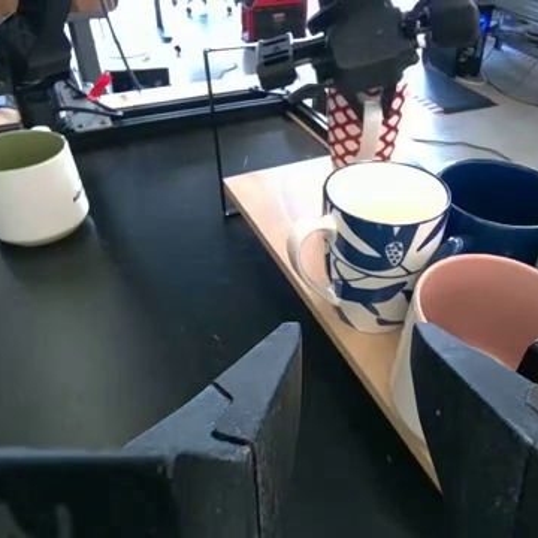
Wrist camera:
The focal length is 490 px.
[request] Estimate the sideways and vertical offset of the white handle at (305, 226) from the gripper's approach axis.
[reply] Left: 0.019m; down: 0.026m
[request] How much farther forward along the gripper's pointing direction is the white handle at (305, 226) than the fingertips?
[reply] Roughly 0.198m
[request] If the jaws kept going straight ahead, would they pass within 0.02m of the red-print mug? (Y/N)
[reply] N
